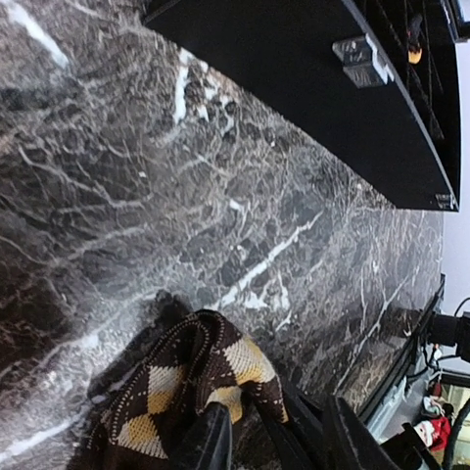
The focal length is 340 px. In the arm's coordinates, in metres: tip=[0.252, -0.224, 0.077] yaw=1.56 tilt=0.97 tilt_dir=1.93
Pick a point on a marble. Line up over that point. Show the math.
Marble: pixel (128, 178)
Spot straight below the gripper: (164, 360)
Gap right in the image ~ -0.004 m
Gap up in the image ~ 0.074 m
Image right, in the arm's axes = (cos(yaw), sin(yaw)) = (cos(1.56), sin(1.56)) = (0.011, 1.000)
Image up, in the arm's axes = (-sin(yaw), cos(yaw)) = (-1.000, 0.011)
Move = gap right * image right + gap up * image up = -0.004 * (0.011, 1.000) + 0.074 * (-1.000, 0.011) = (-0.074, -0.003) m
Goal = tip + move = (0.252, -0.224) + (-0.074, -0.003) = (0.178, -0.227) m
Length of the move = sqrt((-0.074)**2 + (-0.003)**2) = 0.074 m
Already lined up (within 0.02 m)? 0.074 >= 0.02, so no
